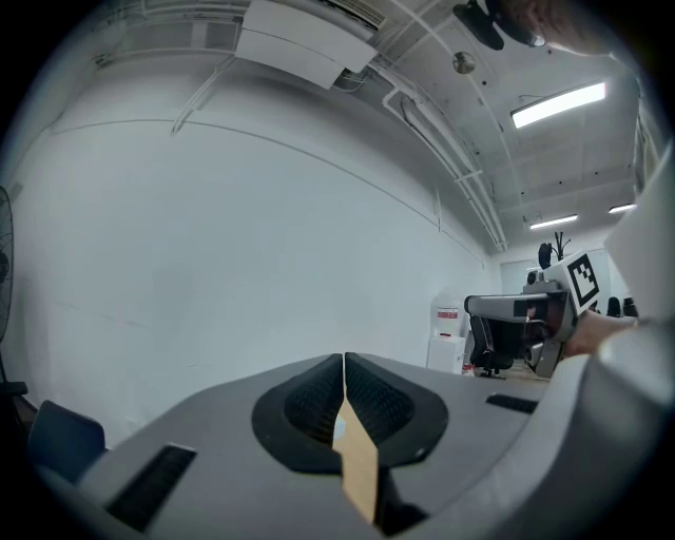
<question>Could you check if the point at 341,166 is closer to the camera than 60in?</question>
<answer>Yes</answer>
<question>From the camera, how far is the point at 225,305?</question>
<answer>Approximately 25.2in</answer>
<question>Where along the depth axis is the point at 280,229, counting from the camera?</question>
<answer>Approximately 32.3in</answer>
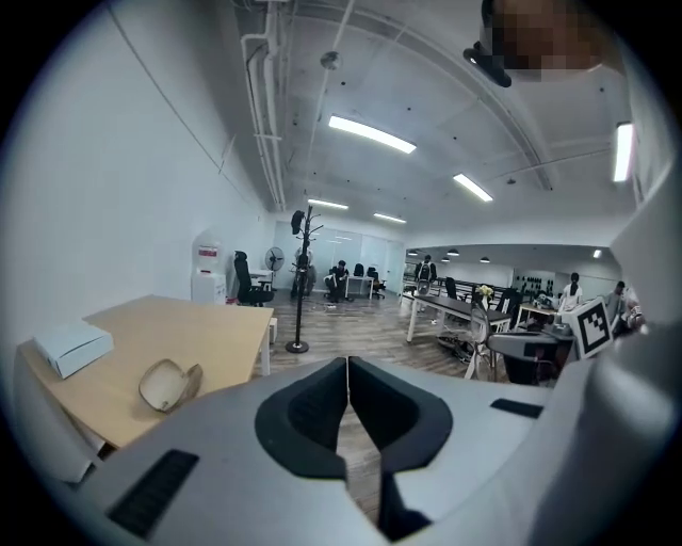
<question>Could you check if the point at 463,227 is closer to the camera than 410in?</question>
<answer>Yes</answer>
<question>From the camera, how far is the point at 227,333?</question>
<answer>Approximately 24.1in</answer>
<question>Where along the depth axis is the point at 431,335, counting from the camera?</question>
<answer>Approximately 104.5in</answer>
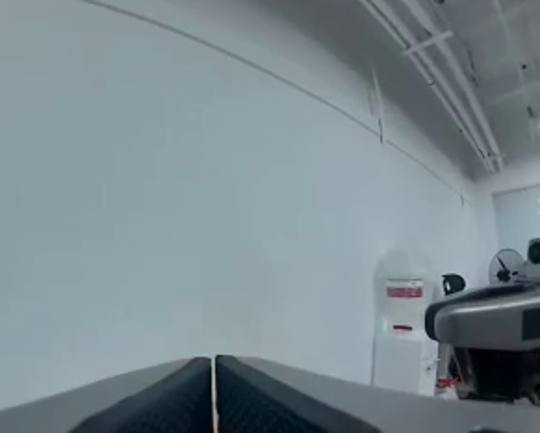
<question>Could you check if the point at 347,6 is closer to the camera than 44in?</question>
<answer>No</answer>
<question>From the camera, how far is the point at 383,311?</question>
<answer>Approximately 62.7in</answer>
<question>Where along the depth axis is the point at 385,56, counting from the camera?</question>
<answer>Approximately 101.1in</answer>
